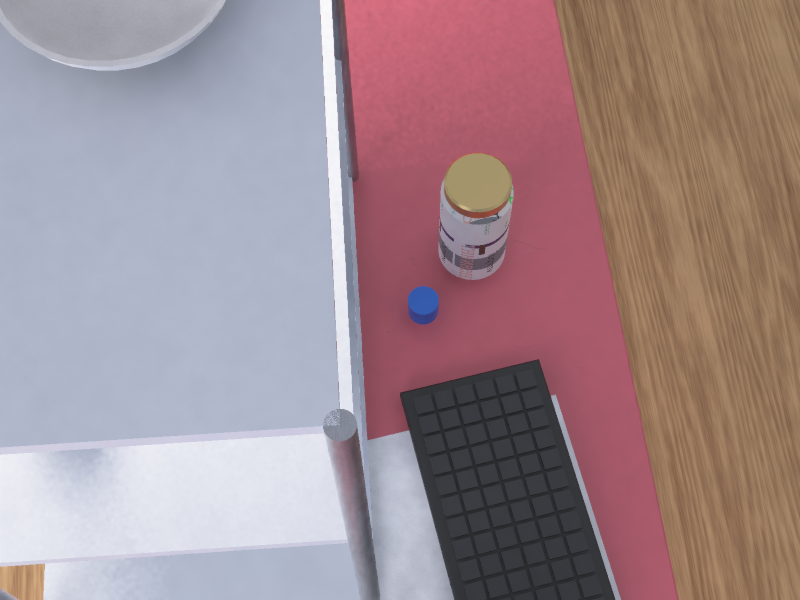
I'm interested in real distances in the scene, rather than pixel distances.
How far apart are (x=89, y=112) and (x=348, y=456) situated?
0.19 meters

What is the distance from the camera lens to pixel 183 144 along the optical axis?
546 mm

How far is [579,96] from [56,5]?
165.7 cm

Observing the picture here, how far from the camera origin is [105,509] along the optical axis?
0.68 metres

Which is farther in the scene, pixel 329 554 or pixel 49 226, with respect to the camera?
pixel 329 554

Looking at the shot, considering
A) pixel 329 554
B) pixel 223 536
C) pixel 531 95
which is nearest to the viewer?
pixel 223 536

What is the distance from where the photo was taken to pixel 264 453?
2.273 feet

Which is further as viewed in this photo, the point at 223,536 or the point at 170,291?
the point at 223,536

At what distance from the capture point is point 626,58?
2.18 metres

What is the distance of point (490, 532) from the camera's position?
1.06 meters

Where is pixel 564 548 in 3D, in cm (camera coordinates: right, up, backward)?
(13.9, -21.0, -105.6)

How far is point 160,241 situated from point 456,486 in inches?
23.81

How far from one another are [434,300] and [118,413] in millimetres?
664

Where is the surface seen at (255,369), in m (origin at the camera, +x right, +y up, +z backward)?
(-0.058, -0.028, -0.503)

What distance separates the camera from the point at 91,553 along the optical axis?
0.67 m

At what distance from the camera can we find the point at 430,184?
121.9cm

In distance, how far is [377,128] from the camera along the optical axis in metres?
1.25

